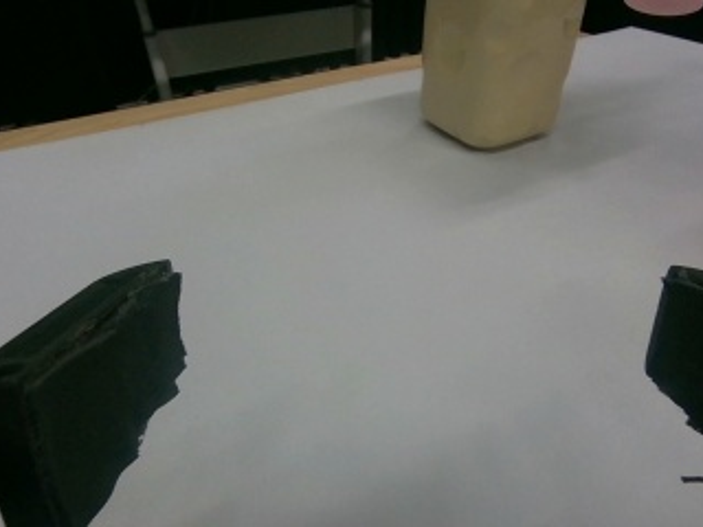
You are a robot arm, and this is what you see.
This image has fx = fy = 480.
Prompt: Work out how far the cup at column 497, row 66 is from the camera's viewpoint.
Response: 29.2 cm

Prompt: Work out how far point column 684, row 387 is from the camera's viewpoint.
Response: 7.9 cm

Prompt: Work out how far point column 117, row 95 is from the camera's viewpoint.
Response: 151.3 cm

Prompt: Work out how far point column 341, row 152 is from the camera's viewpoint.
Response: 33.8 cm

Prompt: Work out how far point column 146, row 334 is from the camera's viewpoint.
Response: 7.7 cm

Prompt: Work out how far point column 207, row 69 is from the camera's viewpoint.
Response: 163.3 cm

